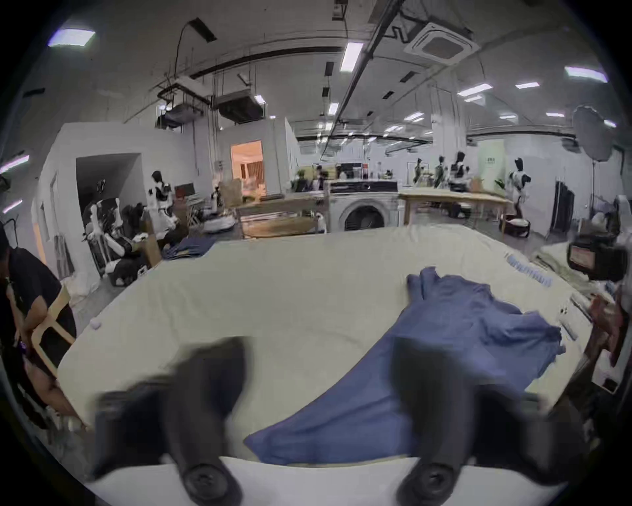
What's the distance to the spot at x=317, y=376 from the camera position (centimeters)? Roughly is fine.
28
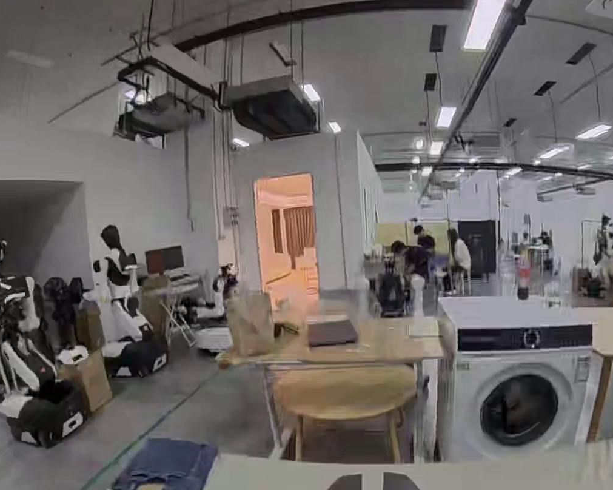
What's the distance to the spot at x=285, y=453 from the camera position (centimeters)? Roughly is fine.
162
